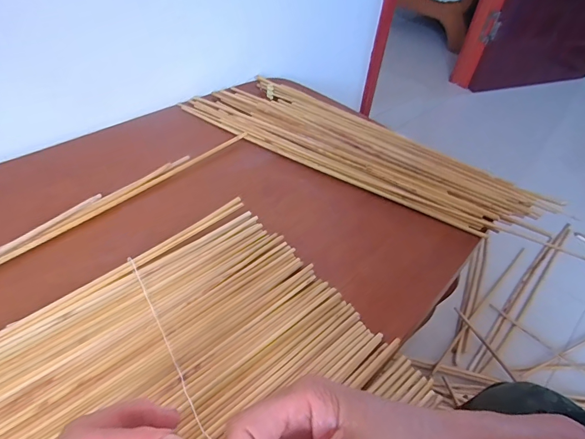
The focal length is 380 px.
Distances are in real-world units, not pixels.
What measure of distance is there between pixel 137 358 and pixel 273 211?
274 millimetres

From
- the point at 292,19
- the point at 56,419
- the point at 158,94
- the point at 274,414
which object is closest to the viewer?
the point at 274,414

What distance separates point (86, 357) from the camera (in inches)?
15.03

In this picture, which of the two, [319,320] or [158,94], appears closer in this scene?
[319,320]

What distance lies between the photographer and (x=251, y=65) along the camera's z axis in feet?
3.724

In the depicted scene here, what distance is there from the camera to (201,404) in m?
0.353

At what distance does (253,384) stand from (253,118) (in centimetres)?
47.1

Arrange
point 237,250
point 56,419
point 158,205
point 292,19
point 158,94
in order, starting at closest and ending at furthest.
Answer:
point 56,419, point 237,250, point 158,205, point 292,19, point 158,94

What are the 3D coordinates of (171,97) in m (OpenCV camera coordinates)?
(-0.365, -0.370, 1.172)

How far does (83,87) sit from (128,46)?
0.170 metres

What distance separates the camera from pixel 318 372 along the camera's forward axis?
0.385 m

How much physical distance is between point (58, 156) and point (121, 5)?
0.663 metres

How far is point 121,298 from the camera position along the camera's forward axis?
426 millimetres

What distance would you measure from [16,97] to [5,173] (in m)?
0.738

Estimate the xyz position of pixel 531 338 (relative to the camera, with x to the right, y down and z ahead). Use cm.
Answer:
(54.9, 27.2, 86.0)

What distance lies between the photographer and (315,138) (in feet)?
2.179

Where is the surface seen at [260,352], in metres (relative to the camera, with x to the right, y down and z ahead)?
(-0.032, 0.137, 0.394)

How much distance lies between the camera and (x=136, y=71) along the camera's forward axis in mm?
1119

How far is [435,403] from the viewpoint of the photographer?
0.392 metres

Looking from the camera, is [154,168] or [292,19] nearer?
[154,168]

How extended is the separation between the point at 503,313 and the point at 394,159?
552 mm

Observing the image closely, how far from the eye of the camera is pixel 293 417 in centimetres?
19.9

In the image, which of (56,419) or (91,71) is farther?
(91,71)
